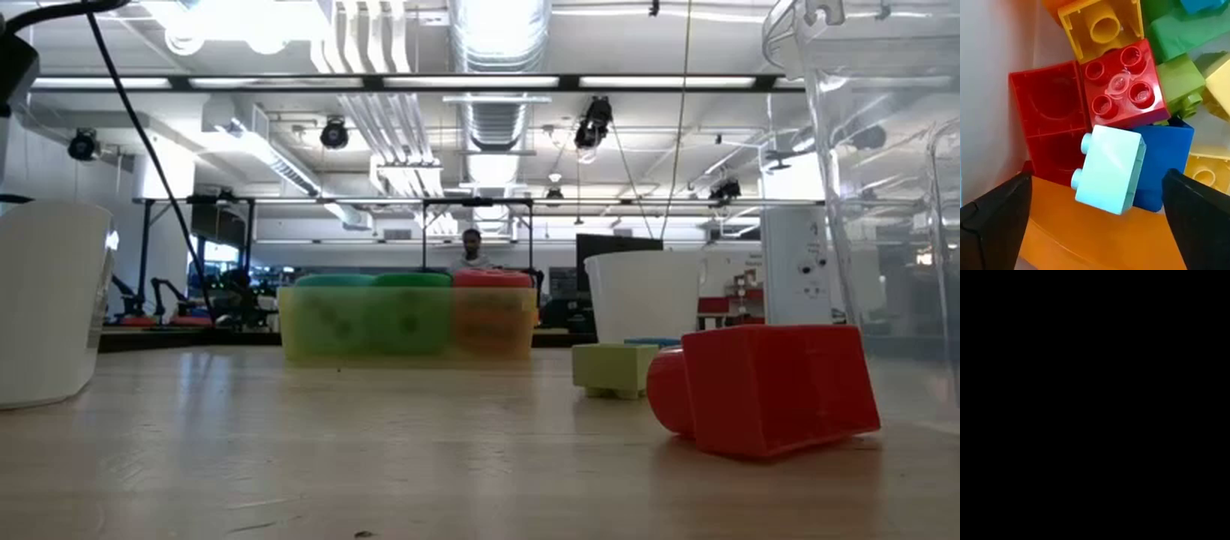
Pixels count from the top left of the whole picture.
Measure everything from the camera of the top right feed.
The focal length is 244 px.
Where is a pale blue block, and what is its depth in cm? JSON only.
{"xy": [1110, 170], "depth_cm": 9.3}
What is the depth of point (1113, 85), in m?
0.10
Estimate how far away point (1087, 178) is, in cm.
9.5
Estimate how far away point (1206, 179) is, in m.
0.14
